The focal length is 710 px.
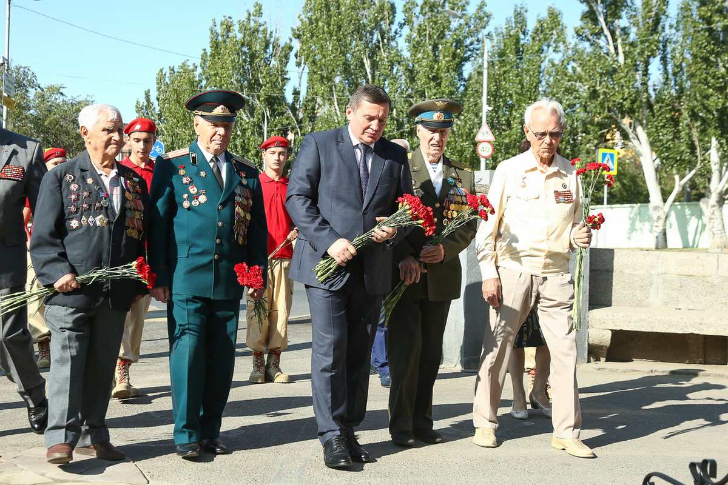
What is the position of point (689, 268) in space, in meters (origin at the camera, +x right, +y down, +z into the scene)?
(3.33, 0.27, 7.24)

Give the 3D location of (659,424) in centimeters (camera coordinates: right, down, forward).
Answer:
(214, 131, 511)

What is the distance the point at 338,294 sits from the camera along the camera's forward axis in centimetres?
403

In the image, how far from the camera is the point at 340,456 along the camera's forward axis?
3834mm

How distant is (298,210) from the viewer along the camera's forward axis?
157 inches

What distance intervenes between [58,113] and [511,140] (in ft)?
94.1

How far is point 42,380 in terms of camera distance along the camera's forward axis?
458 centimetres

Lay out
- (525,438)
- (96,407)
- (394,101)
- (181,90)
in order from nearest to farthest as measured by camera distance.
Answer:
(96,407), (525,438), (394,101), (181,90)

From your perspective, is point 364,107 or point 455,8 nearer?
point 364,107

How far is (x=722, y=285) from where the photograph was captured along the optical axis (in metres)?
7.12

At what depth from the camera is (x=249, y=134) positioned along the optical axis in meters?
37.2

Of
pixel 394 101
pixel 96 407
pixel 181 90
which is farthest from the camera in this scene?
pixel 181 90

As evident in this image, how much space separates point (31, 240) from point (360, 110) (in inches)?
75.7

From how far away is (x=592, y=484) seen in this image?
3709 millimetres

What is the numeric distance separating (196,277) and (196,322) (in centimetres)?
25

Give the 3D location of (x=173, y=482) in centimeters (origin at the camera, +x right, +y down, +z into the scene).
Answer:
(-96, 121, 356)

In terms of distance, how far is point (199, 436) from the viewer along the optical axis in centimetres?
402

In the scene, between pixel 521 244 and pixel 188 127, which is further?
pixel 188 127

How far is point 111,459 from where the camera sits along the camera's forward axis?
3875 mm

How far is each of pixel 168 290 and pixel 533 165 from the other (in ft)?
7.83

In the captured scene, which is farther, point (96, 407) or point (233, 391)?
point (233, 391)

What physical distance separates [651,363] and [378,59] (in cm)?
3158

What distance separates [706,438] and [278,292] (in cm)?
377
